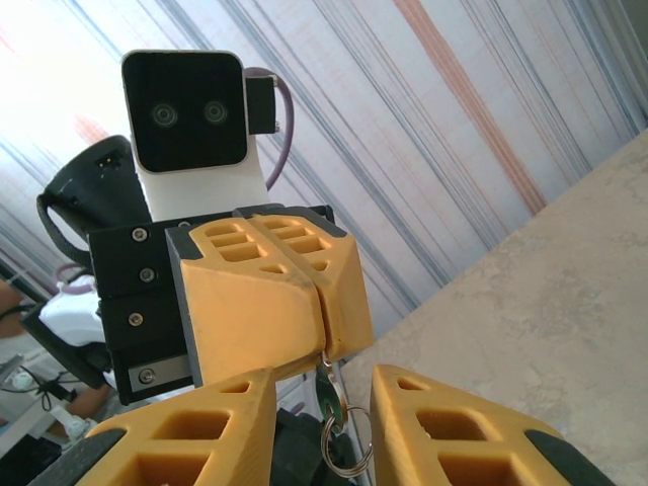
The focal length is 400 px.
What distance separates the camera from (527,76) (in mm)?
684

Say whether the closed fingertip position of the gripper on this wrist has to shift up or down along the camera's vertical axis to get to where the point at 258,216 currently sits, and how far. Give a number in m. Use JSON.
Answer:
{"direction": "up", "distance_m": 0.043}

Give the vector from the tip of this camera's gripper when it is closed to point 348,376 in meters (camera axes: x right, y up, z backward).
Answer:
(0.046, -0.201, -0.595)

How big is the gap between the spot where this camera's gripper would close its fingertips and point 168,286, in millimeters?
82

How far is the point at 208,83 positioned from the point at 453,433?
137 mm

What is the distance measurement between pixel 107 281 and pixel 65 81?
2.062ft

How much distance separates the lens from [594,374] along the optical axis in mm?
406

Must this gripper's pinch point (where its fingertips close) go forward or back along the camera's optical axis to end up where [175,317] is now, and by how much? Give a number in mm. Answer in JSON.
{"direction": "forward", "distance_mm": 58}

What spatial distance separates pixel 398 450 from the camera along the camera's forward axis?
0.07 meters

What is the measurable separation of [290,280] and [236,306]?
1.5cm

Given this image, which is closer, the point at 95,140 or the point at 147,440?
the point at 147,440

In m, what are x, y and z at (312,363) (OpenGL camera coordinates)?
(-0.002, -0.029, -0.094)

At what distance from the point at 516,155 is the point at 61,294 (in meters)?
0.73

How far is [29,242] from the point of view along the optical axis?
666 mm

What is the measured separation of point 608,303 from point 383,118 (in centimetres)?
42.3

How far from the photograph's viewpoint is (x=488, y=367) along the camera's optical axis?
503 mm

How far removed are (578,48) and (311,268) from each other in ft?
2.63

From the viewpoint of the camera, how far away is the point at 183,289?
103mm

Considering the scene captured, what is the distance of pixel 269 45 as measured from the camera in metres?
0.63

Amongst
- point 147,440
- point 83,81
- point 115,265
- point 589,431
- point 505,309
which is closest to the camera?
point 147,440

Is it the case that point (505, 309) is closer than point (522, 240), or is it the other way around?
point (505, 309)

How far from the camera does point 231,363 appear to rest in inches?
3.81

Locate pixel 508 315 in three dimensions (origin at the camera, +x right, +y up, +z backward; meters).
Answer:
(0.258, -0.103, -0.547)

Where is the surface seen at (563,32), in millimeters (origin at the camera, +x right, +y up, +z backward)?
(408, 350, -667)

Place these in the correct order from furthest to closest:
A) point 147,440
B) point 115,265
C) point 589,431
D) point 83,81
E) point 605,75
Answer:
point 605,75 → point 83,81 → point 589,431 → point 115,265 → point 147,440

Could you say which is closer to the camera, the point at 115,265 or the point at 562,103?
the point at 115,265

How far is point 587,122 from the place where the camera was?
0.72m
